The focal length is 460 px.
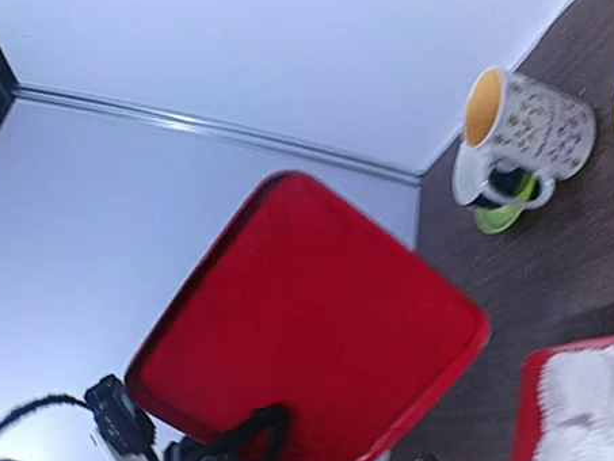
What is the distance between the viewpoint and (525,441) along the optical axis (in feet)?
1.092

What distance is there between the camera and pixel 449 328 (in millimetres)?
291

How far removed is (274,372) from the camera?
0.293 meters

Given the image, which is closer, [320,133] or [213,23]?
[213,23]

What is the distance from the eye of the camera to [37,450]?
0.656m

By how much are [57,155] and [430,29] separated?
2.490 ft

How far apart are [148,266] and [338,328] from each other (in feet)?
2.033

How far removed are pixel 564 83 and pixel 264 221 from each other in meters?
0.412

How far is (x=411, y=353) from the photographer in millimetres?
294

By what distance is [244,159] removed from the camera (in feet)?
3.084

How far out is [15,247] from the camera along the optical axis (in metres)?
0.779

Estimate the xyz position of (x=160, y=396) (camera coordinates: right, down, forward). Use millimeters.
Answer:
(-101, 114, 292)

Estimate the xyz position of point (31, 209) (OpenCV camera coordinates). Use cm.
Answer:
(-55.3, -4.2, 81.2)

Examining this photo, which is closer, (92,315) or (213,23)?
(213,23)

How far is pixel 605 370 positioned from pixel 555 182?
236 mm

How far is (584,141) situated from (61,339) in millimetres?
850

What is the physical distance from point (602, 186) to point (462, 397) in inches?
12.54

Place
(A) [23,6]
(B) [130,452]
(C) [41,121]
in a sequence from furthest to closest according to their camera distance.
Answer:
(C) [41,121], (A) [23,6], (B) [130,452]

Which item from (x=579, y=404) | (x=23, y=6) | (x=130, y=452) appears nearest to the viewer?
(x=130, y=452)

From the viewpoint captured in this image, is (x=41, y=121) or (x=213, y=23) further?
(x=41, y=121)

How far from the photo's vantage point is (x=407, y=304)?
0.291 metres

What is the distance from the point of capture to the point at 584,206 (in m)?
0.397

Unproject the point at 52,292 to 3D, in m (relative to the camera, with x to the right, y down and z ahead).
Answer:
(-0.478, 0.115, 0.768)
